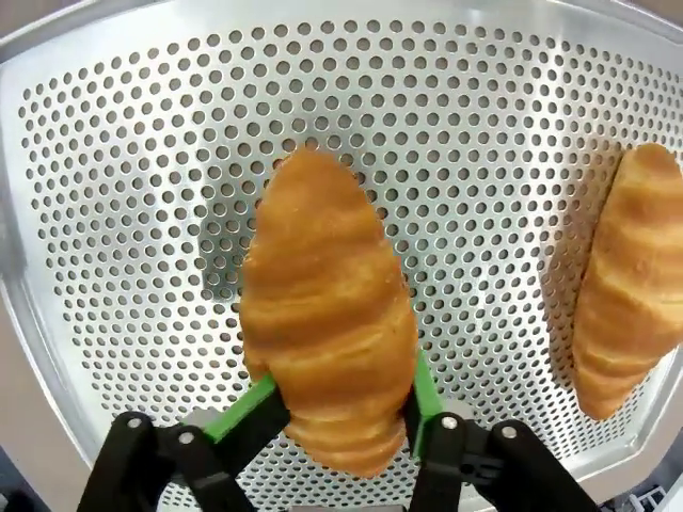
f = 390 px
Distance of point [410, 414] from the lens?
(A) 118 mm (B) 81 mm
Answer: (A) 118 mm
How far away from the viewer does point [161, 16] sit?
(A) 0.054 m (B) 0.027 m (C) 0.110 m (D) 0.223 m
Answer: (C) 0.110 m
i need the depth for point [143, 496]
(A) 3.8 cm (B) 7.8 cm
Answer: (B) 7.8 cm
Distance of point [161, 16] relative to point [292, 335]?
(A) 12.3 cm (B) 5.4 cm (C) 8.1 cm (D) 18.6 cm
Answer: (A) 12.3 cm
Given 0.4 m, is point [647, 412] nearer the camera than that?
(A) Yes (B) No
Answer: (A) Yes
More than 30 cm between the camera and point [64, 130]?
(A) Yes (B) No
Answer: (B) No
